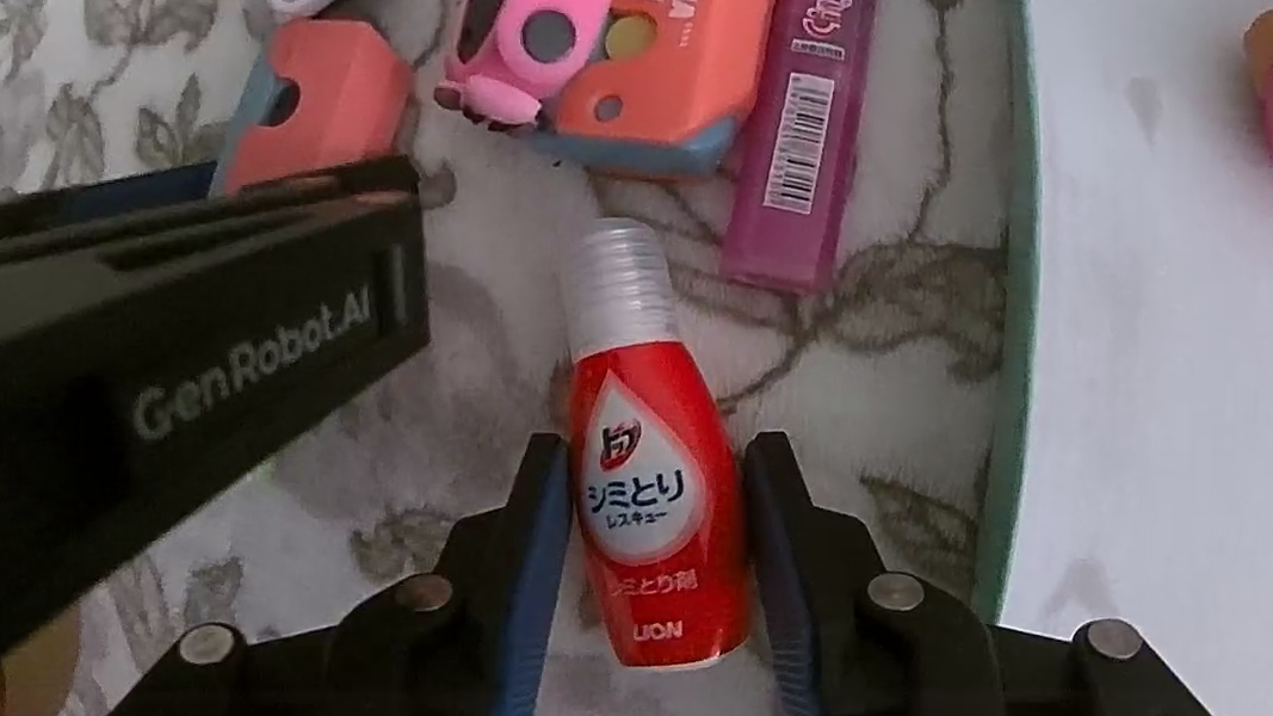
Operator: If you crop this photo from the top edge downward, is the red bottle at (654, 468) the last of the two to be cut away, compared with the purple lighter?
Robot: yes
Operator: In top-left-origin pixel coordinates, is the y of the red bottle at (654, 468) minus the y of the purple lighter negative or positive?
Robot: positive
